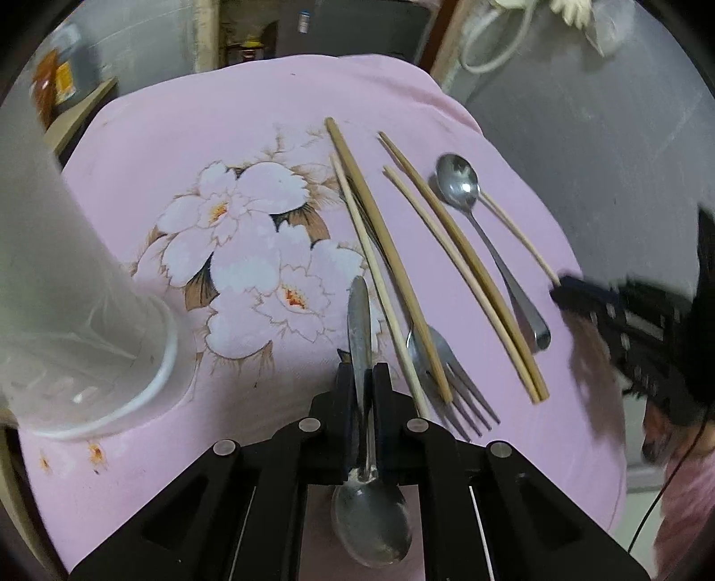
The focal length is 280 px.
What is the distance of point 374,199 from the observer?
17.5 centimetres

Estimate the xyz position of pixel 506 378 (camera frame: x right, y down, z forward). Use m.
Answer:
(0.086, 0.044, 0.138)

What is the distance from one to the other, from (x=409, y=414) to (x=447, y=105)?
0.33 meters

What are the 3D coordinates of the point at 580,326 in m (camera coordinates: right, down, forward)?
(0.178, 0.020, 0.167)

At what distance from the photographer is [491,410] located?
0.13 metres

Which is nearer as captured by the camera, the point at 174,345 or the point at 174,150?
the point at 174,345

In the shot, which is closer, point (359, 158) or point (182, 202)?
point (182, 202)

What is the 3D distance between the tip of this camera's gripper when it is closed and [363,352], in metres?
0.01

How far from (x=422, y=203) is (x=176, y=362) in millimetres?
176

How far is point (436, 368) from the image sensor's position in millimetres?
130

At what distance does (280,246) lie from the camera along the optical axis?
0.14m

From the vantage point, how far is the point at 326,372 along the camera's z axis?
0.12 m

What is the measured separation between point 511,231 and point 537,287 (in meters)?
0.05

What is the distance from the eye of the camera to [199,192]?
14.7 centimetres

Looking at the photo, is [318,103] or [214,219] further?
[318,103]

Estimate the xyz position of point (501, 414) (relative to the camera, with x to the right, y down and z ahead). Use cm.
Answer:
(7.9, 6.2, 12.8)

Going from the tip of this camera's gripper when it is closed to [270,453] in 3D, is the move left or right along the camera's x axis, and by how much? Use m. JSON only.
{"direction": "left", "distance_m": 0.024}

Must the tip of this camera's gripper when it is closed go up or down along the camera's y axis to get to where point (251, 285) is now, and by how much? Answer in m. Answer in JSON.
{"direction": "up", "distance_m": 0.043}

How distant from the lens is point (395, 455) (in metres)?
0.07

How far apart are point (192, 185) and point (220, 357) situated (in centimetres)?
12.1

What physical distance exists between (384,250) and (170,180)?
159mm

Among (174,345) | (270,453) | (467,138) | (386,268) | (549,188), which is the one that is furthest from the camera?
(549,188)

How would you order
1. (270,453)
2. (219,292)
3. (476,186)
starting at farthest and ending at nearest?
(476,186)
(219,292)
(270,453)

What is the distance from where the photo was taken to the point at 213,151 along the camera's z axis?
0.542 feet

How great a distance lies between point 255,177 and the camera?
16.0 cm

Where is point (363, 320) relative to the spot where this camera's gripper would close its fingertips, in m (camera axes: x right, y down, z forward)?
(0.002, -0.026, 0.003)

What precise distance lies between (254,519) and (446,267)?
6.20 inches
